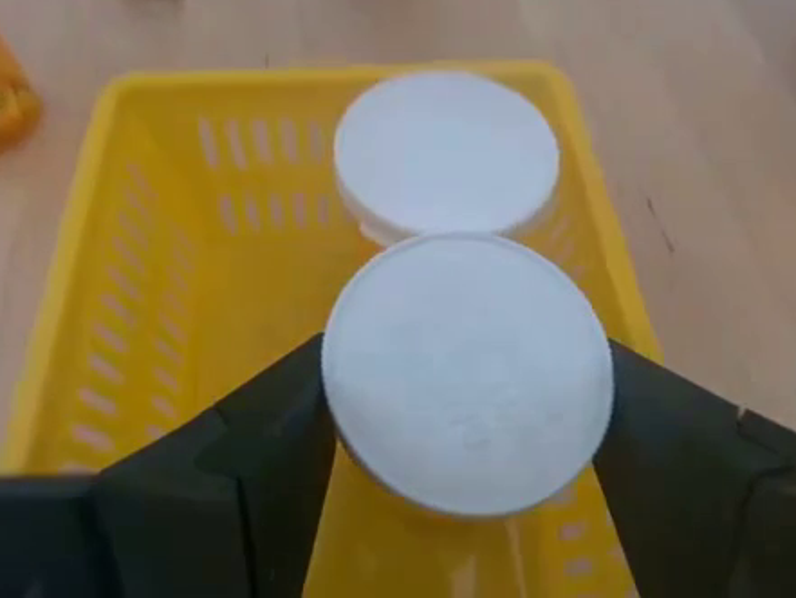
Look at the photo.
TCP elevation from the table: 5 centimetres.
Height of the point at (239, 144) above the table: 4 centimetres.
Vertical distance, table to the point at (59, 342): 6 centimetres.
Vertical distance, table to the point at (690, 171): 0 centimetres.
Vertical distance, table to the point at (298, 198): 2 centimetres.
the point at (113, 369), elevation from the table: 4 centimetres.
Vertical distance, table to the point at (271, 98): 5 centimetres.
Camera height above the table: 15 centimetres.
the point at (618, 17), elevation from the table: 0 centimetres.
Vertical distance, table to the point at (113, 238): 5 centimetres.
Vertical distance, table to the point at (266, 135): 4 centimetres.
